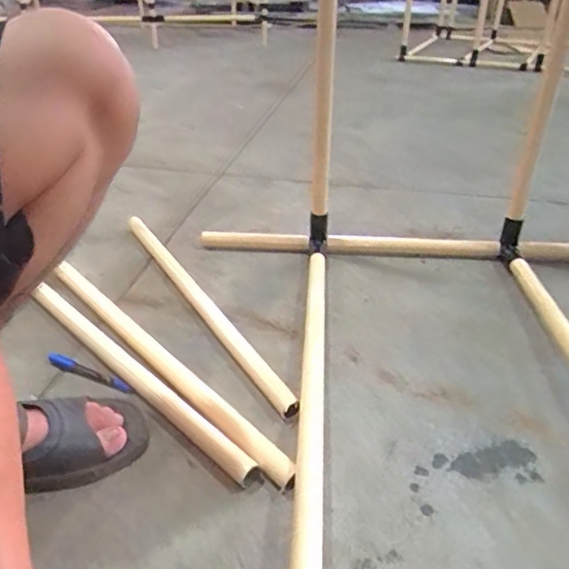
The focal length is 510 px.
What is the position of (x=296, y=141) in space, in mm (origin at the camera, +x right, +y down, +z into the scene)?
(35, -424, 1511)

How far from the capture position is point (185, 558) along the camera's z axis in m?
0.478

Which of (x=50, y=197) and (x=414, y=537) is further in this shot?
(x=414, y=537)

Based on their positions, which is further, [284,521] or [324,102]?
[324,102]

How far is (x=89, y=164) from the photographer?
428 mm

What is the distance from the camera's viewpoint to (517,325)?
0.769 metres

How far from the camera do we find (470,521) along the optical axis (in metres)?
0.516

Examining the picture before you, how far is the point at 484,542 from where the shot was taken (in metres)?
0.498

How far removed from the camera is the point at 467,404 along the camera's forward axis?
64.5 centimetres

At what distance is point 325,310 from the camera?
78.4 cm

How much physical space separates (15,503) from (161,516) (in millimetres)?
235

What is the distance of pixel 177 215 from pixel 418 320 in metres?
0.599

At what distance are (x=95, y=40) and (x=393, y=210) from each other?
0.801 m

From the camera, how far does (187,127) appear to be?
5.765 feet

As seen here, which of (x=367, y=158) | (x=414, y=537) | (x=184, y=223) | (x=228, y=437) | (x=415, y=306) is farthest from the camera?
(x=367, y=158)

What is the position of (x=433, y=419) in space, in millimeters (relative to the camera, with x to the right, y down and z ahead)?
(182, 164, 623)

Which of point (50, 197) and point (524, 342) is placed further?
point (524, 342)

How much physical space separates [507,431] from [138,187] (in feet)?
3.148

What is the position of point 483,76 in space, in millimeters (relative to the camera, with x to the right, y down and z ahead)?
(956, -999, 2443)

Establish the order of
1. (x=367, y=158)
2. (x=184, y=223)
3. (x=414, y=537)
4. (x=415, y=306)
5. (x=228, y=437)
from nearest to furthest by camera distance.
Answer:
(x=414, y=537) < (x=228, y=437) < (x=415, y=306) < (x=184, y=223) < (x=367, y=158)

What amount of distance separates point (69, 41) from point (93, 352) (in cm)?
44.1

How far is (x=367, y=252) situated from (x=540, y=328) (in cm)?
31.7

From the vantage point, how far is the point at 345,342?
73.3 cm
